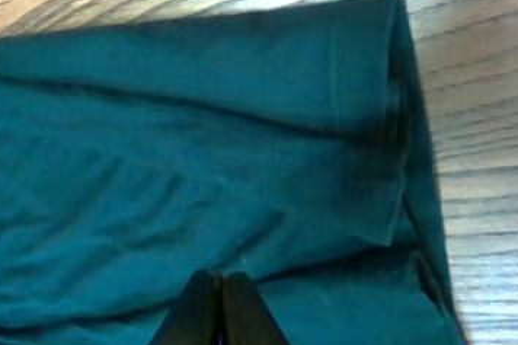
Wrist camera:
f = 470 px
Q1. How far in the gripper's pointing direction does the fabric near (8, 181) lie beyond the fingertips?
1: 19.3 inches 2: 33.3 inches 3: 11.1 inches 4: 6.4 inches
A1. 4: 6.4 inches

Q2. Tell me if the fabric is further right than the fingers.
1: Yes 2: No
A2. 2: No

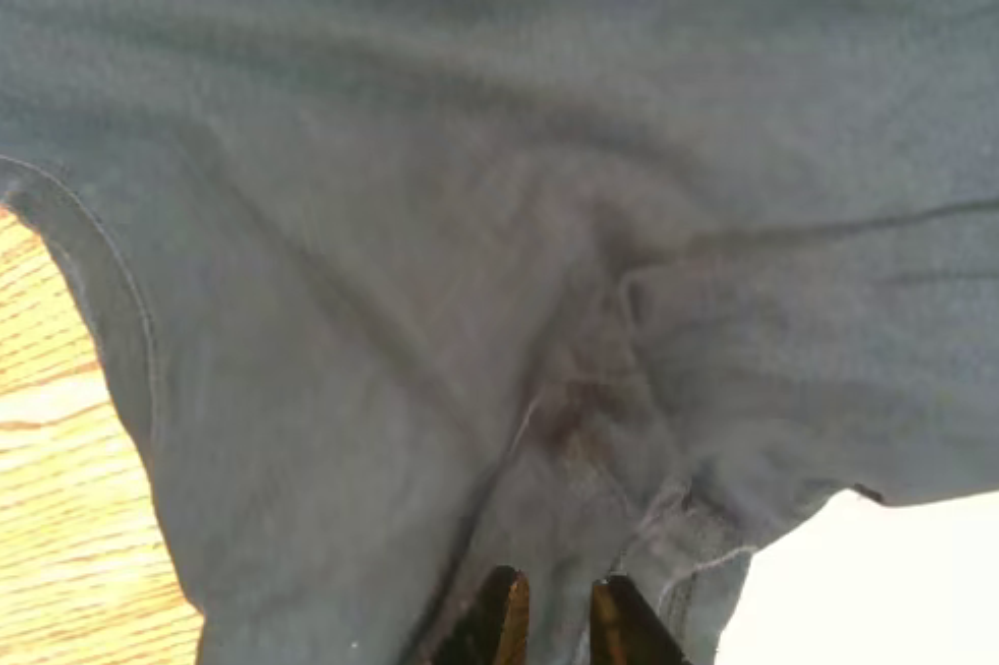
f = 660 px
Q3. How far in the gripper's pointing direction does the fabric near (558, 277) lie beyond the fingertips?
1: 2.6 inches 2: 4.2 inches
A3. 2: 4.2 inches

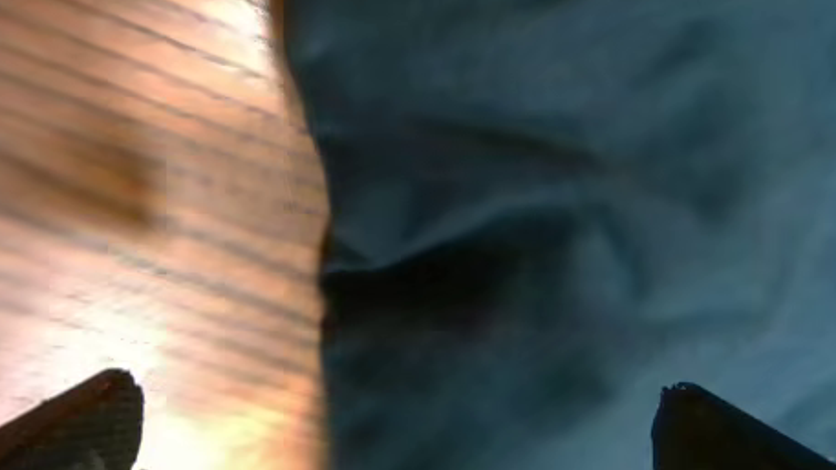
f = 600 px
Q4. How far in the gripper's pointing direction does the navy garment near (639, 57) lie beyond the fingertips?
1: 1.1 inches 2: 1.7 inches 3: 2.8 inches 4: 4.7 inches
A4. 2: 1.7 inches

